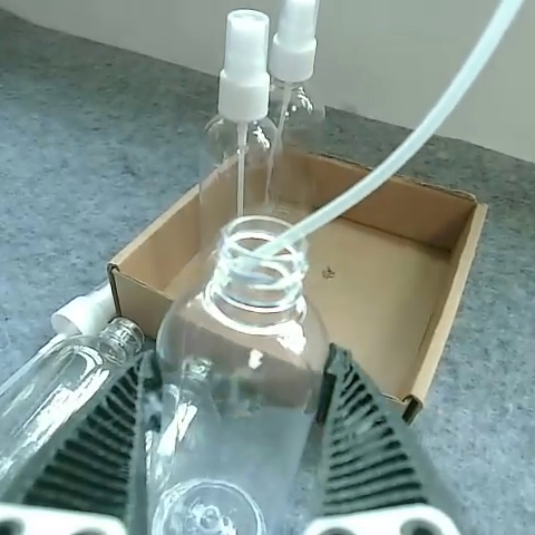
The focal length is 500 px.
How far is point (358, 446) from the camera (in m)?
0.09
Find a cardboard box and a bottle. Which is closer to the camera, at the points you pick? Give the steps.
Cardboard box: pixel (390, 264), depth ≈ 31.1 cm
Bottle: pixel (241, 342), depth ≈ 11.0 cm
Compare the depths: 11.0 < 31.1
Answer: bottle
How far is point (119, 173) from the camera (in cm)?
37.7
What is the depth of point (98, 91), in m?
0.48
